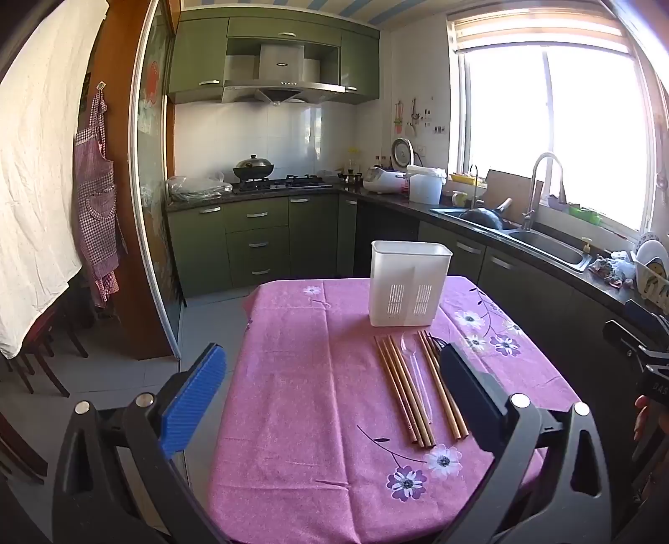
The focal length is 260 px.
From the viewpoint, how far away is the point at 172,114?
4.967 feet

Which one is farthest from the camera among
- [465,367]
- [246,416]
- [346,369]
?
[346,369]

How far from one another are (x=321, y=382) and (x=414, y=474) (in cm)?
19.7

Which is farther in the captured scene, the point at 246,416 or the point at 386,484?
the point at 246,416

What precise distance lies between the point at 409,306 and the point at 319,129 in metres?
2.24

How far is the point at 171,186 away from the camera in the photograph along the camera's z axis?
4.791 ft

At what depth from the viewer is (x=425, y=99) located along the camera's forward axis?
1.54m

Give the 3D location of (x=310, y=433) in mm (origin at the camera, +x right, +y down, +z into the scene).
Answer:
(-28, 203, 285)

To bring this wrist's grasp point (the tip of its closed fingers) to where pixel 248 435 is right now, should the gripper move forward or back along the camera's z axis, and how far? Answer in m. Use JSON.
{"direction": "forward", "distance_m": 0.143}

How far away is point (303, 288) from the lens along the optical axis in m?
0.63

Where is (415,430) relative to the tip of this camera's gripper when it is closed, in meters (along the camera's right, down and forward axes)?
(0.111, 0.170, 0.151)

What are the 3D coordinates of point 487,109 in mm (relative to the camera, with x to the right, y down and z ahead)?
(1068, -1133, 1250)

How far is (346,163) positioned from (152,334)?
218.9 centimetres

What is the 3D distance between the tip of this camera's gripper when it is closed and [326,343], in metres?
0.33

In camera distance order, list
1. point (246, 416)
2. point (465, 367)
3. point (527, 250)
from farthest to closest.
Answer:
point (527, 250)
point (246, 416)
point (465, 367)

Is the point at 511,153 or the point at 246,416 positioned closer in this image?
the point at 246,416

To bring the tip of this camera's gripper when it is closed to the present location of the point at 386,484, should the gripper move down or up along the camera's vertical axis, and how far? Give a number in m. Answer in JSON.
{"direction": "down", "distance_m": 0.204}

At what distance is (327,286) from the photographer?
64.5cm

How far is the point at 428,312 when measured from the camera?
482mm

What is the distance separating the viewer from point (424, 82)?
1.47 m

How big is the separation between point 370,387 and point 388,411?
0.05 m

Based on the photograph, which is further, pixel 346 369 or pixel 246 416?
pixel 346 369

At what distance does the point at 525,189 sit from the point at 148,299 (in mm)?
2100

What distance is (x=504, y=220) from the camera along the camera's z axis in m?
1.11

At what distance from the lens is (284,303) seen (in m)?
0.57

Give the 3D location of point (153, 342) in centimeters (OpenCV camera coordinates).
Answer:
(-102.7, 38.7, 118.5)

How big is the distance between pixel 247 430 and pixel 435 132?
1997mm
